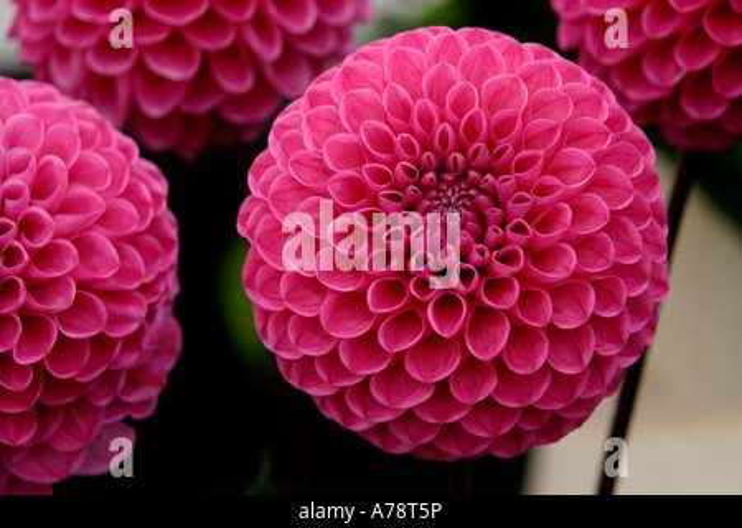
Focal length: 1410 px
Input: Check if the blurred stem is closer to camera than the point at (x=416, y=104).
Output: no
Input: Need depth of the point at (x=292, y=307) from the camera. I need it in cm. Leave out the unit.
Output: 29.6
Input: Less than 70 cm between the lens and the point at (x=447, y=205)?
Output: yes
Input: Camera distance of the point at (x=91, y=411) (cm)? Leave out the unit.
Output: 31.8
